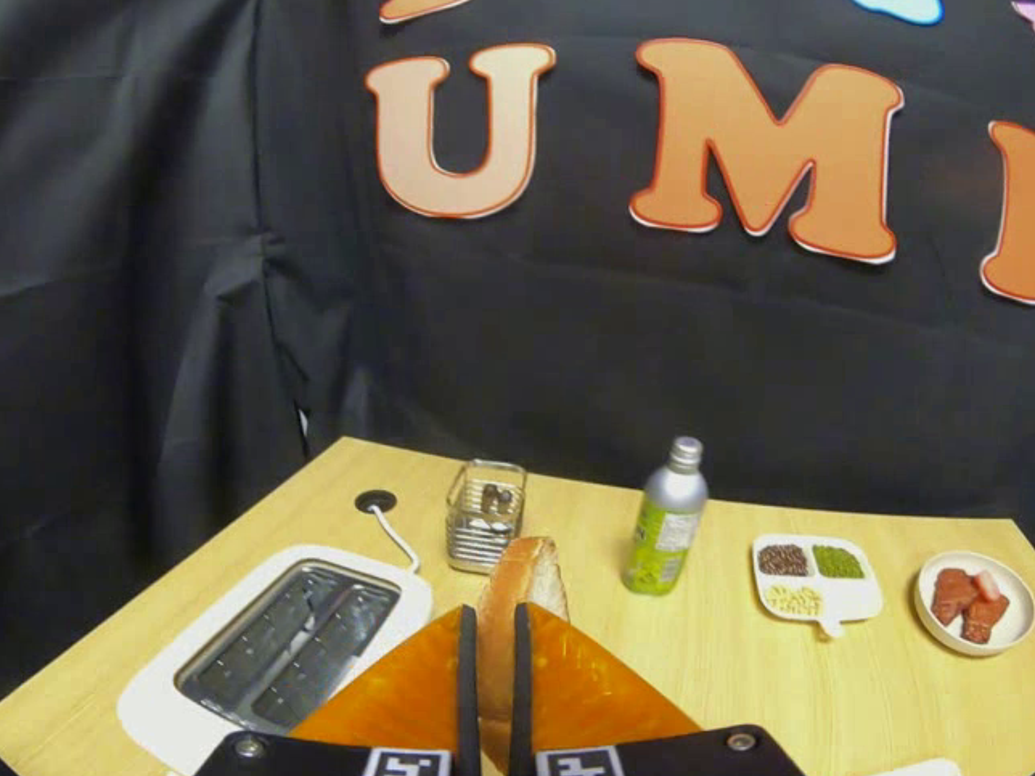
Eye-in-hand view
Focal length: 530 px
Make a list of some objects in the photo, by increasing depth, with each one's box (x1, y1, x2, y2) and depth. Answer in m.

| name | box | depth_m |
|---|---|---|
| white divided plate | [749, 535, 884, 638] | 0.436 |
| green spray bottle | [625, 435, 709, 594] | 0.440 |
| orange letter | [630, 39, 903, 263] | 0.477 |
| metal wire basket | [447, 459, 527, 574] | 0.519 |
| orange letter | [366, 43, 556, 219] | 0.760 |

